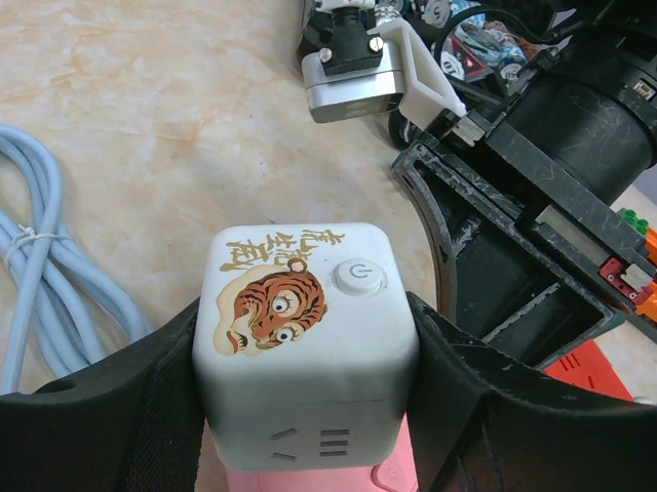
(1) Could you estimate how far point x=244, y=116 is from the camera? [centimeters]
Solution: Roughly 36.7 centimeters from the viewpoint.
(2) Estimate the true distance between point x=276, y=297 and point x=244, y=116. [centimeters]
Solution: That's roughly 28.6 centimeters.
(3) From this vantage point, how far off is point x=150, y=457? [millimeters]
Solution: 82 millimeters.
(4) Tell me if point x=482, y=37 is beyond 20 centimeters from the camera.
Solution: yes
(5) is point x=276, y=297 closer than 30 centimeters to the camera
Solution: yes
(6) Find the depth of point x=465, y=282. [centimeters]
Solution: The depth is 18.4 centimeters.
